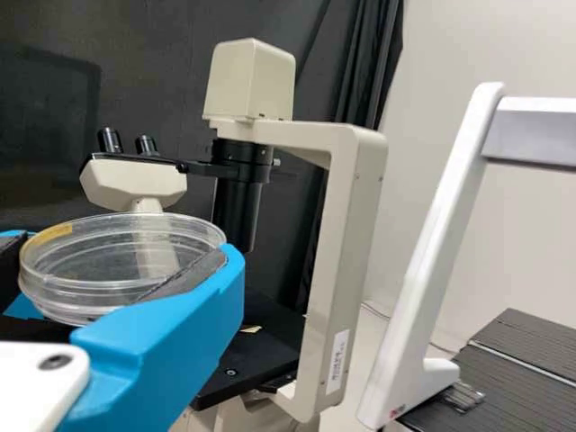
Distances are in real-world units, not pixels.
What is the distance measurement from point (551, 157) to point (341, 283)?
17.1 cm

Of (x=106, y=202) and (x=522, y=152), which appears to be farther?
(x=106, y=202)

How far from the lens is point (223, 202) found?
1.236 feet

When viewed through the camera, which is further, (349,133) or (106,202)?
(106,202)

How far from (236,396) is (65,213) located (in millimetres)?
620

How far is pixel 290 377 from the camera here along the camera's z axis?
33.7 cm

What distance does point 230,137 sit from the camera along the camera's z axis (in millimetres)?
362

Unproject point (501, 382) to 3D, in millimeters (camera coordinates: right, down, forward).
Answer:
(218, 171, 416)

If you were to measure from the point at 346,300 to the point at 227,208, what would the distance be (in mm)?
143

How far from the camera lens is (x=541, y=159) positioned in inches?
11.36

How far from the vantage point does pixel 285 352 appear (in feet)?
1.172

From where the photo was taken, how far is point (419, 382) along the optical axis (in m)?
0.337

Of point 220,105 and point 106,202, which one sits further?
point 106,202

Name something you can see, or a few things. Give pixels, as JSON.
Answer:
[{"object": "dish", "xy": [118, 261]}]

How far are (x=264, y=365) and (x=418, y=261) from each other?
5.89 inches

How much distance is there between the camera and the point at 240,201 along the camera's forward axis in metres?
0.374

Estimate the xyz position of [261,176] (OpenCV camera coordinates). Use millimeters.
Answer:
(-25, -36, 377)

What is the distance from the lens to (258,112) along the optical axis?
352mm
